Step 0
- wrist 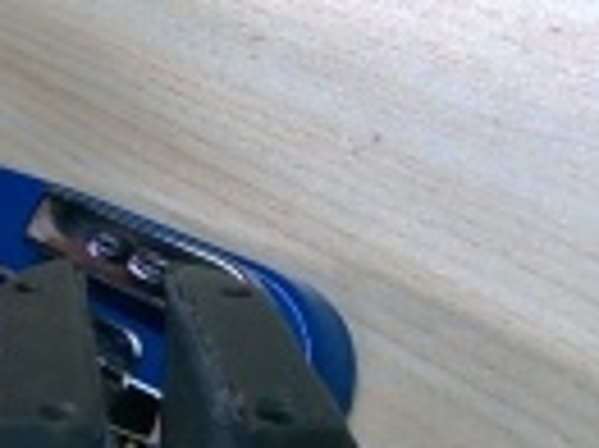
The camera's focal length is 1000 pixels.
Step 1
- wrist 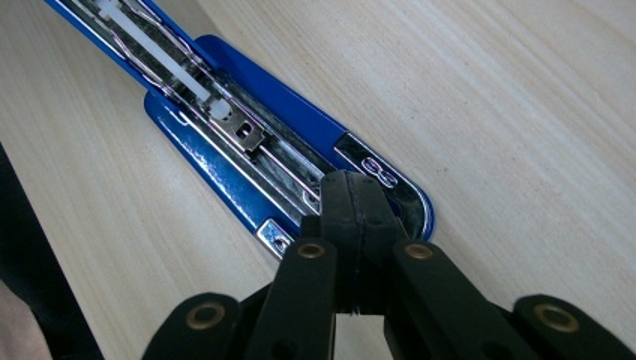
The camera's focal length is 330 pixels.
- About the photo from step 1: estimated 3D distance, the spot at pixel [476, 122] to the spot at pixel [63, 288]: 0.218 meters
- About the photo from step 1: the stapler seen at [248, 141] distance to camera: 0.142 meters
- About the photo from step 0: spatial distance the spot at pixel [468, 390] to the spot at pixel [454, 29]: 0.052 meters
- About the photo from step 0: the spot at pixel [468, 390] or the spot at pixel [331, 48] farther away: the spot at pixel [331, 48]
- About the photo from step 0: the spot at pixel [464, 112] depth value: 0.148 meters
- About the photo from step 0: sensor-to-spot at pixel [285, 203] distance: 0.152 meters
